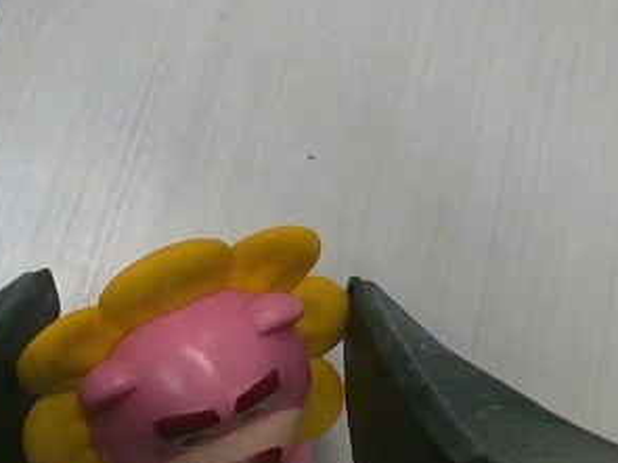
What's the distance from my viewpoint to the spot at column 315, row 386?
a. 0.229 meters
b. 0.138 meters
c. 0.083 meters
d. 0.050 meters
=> b
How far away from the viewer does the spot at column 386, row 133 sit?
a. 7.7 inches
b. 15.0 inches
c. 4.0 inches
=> a
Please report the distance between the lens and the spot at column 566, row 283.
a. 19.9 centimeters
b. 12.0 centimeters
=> a
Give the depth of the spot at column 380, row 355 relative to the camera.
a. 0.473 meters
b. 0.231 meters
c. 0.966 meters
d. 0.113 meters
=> d
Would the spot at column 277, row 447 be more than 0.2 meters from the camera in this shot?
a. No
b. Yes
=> a
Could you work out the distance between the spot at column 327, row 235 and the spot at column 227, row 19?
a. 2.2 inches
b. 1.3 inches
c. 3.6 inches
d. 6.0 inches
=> a
